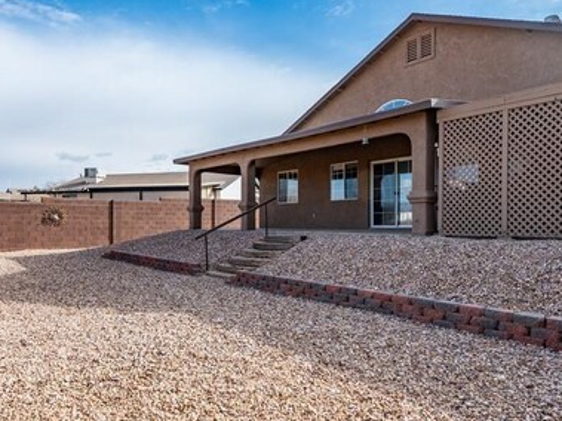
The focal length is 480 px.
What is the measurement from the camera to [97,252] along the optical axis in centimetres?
1702

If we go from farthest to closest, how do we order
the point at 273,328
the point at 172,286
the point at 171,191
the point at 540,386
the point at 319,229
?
the point at 171,191
the point at 319,229
the point at 172,286
the point at 273,328
the point at 540,386

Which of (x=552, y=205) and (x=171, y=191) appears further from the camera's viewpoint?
(x=171, y=191)

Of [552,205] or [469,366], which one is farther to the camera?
[552,205]

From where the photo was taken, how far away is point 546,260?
605 centimetres

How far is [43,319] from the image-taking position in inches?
259

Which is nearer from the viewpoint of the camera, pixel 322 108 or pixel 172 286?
pixel 172 286

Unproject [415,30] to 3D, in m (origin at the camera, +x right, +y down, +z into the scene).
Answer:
(3.64, -4.80, 12.99)

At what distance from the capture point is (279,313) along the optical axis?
6.63 metres

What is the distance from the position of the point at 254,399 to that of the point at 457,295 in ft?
11.1

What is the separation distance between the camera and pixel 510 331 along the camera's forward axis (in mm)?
4902

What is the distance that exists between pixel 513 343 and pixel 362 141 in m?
6.52

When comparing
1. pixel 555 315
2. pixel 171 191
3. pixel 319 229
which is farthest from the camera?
pixel 171 191

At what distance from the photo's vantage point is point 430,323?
18.7ft

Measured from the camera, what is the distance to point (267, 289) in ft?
28.3

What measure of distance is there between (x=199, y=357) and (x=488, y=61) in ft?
32.6

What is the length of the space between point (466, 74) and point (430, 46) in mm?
1478

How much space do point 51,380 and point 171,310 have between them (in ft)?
9.85

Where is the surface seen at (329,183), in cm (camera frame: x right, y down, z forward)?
(154, -82, 1486)

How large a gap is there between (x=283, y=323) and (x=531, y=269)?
10.6 feet

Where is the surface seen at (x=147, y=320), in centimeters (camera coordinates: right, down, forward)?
(-170, 144, 630)

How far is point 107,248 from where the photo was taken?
1781 centimetres

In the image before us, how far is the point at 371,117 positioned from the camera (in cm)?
1015
